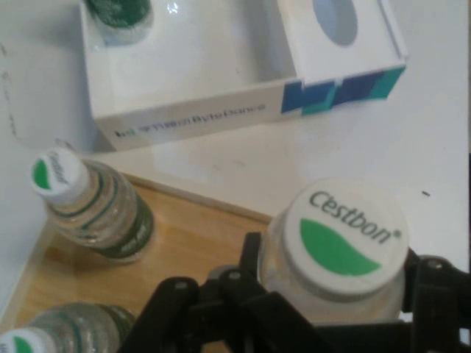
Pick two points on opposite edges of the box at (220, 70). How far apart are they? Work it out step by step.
Real size ≈ 29.7 cm
Endpoints: (88, 77), (404, 61)
Apparent size = √((404 − 88)² + (77 − 61)²) = 316 px
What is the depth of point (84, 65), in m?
0.513
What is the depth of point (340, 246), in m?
0.135
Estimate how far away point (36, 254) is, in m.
0.433
